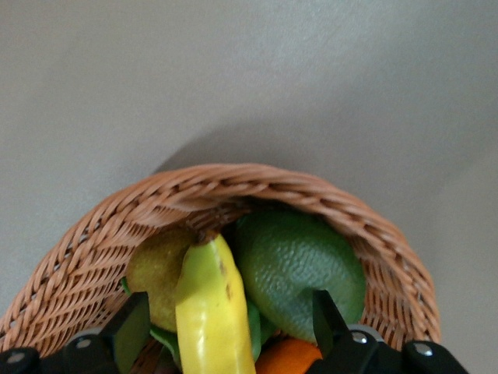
Which direction, up or down in its own view, must the hand go to point right at the green fruit at pixel (299, 269)?
=> Up
How far off is the small yellow-green fruit at pixel (155, 272) from the hand's fingertips in inches?
=> About 1.9 inches
Q: lateral offset of the green fruit at pixel (299, 269) from the end effector's fingertips. Give it in inches.
=> Right by 1.4 inches
